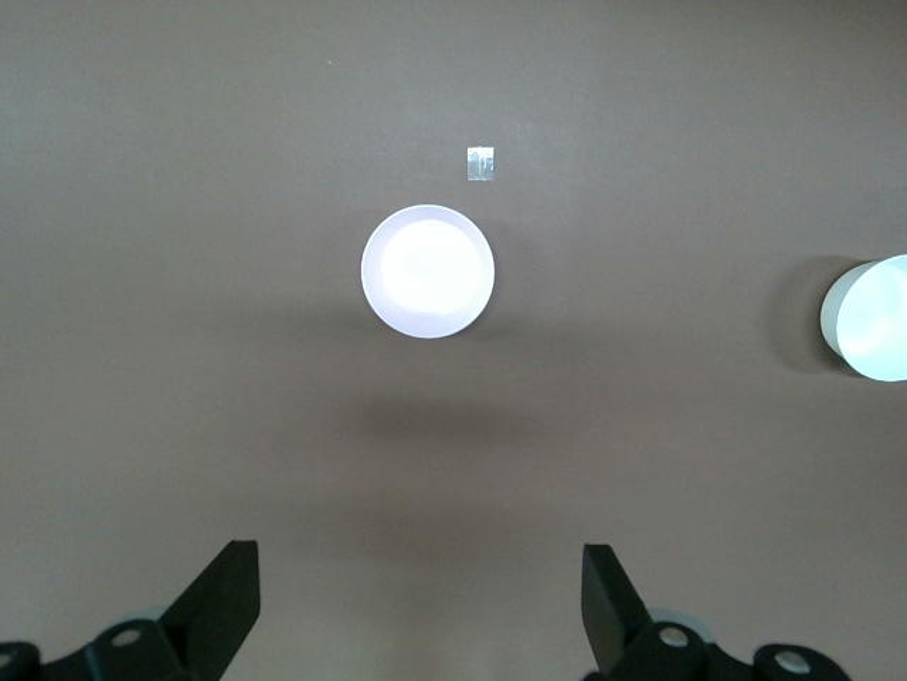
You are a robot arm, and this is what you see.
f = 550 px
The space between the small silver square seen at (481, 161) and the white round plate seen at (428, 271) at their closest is 3.2cm.
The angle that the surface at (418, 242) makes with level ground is 3°.
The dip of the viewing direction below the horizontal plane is 77°.
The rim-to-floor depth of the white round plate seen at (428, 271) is 1.5cm.
